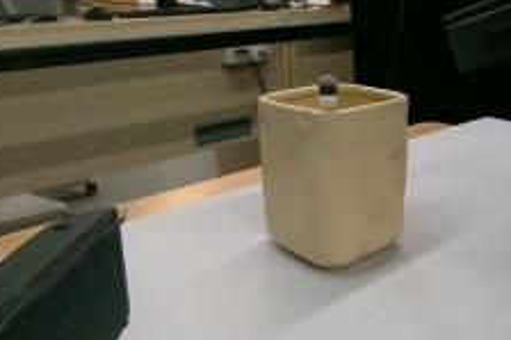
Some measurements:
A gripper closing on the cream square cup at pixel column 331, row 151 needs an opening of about 9.5 cm.
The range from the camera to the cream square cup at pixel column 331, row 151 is 29.4 cm.
